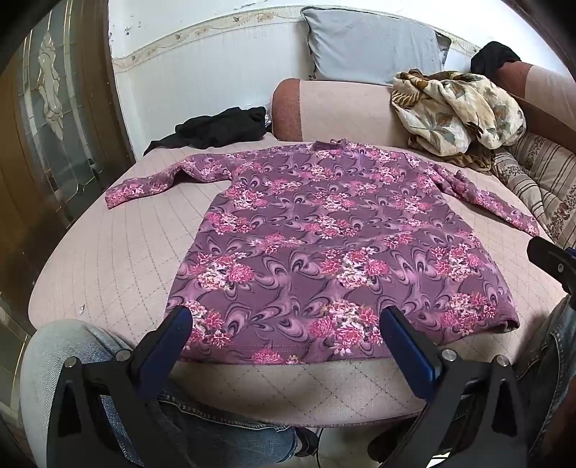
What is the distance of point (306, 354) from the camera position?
15.5 cm

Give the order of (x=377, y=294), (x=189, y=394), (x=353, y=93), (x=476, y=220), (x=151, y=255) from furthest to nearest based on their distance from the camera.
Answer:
(x=353, y=93) → (x=476, y=220) → (x=151, y=255) → (x=377, y=294) → (x=189, y=394)

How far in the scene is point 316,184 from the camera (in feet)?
1.261

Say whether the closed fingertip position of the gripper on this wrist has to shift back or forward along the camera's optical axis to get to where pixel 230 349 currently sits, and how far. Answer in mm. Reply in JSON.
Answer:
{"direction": "forward", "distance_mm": 31}

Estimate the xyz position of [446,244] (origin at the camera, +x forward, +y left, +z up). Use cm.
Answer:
(22.5, -20.0, -0.4)

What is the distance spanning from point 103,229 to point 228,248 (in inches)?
12.21

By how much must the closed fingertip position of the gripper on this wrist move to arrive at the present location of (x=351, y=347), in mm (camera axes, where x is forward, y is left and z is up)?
(15, -48, -44)

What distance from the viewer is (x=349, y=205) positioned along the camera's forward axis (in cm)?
32.9

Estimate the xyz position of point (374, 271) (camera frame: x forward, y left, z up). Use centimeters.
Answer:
(20.2, -8.6, -3.0)

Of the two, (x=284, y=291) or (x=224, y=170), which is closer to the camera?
(x=284, y=291)

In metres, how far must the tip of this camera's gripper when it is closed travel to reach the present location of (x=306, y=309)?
0.054

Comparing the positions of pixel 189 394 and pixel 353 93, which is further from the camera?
pixel 353 93

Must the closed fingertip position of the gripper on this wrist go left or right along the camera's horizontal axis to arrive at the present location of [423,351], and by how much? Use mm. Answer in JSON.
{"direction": "right", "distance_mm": 52}

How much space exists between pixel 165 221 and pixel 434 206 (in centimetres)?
45.2

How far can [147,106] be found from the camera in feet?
2.723

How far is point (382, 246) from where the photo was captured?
0.225m

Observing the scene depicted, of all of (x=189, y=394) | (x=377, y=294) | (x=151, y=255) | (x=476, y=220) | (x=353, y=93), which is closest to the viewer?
(x=189, y=394)

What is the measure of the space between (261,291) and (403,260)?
0.151 meters

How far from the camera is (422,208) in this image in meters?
0.327

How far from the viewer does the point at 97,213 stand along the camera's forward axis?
403 millimetres

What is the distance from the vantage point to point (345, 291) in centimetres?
18.6

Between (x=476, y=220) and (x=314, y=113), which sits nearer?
(x=476, y=220)

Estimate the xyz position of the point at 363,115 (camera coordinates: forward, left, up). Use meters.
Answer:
(0.611, -0.254, 0.410)

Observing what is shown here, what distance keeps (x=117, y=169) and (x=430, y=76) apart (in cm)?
145.0

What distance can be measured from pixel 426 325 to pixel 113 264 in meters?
0.385

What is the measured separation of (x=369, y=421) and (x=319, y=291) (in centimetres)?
12.4

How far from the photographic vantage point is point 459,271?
19.4cm
